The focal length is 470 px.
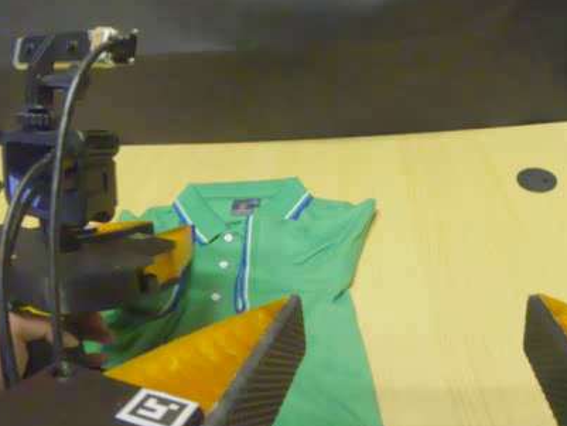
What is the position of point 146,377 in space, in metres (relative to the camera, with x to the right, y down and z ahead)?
(-0.040, 0.051, 0.111)

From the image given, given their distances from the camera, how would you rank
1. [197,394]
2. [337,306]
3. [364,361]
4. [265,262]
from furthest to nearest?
[265,262]
[337,306]
[364,361]
[197,394]

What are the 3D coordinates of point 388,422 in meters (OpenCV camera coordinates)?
(0.067, 0.199, 0.329)

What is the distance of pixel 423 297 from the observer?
16.54 inches

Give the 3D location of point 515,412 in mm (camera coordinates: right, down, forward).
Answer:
(165, 198, 303)

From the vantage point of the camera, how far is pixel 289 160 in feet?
2.09

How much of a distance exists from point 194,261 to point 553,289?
378 mm

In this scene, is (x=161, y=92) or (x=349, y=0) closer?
(x=349, y=0)

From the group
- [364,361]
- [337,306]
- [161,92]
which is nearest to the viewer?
[364,361]

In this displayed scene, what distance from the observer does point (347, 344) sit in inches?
15.52

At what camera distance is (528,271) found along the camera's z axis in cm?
41.1

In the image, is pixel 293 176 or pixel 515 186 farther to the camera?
pixel 293 176

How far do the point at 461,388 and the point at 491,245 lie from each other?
19.2 centimetres

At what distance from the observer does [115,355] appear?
397 millimetres

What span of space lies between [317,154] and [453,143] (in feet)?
0.65

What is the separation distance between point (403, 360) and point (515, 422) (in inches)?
4.55

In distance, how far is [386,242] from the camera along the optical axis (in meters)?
0.49

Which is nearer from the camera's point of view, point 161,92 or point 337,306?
point 337,306

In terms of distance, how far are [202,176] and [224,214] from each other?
0.348ft

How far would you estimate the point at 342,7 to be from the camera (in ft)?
1.56

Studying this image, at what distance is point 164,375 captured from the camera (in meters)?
0.11

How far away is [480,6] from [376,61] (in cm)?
15.5

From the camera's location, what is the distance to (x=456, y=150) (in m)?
0.59
